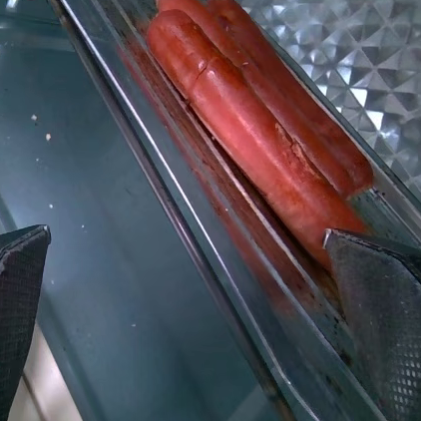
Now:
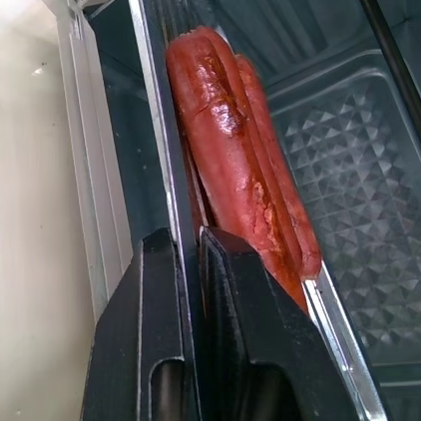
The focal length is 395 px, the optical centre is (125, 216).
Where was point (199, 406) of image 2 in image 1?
on the gripper
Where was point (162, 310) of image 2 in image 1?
on the gripper
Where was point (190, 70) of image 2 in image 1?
moved
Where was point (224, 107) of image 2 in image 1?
moved
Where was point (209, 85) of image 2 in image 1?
moved
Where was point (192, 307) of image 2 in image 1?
on the gripper
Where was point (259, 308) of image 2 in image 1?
on the gripper
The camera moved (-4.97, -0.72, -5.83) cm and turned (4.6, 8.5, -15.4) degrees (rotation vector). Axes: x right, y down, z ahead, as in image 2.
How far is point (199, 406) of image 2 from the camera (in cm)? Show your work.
Same point in image 1: it moves with the camera, so can't triangulate
Estimated depth ≈ 7.1 cm
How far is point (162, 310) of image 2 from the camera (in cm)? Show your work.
Same point in image 1: it moves with the camera, so can't triangulate
Estimated depth ≈ 6.5 cm
